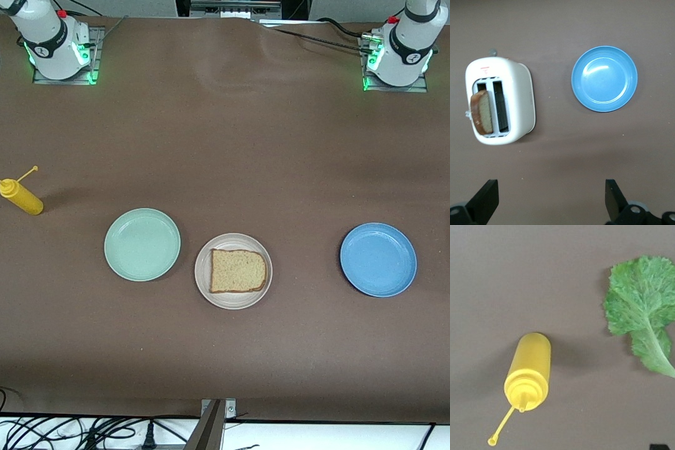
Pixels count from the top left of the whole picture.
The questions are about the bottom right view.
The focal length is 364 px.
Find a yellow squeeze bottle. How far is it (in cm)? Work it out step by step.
Location: (528, 374)
Edges: (504, 386), (545, 397)
Size in pixels = sqrt((545 - 504)**2 + (397 - 386)**2) = 42 px
Physical size ~ 4.6 cm
Distance = focal length * physical size / size in pixels = 364 * 4.6 / 42 = 39.9 cm
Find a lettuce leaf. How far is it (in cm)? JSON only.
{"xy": [645, 306], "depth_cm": 48.6}
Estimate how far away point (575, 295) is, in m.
0.506
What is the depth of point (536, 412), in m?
0.558
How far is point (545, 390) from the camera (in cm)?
39.5
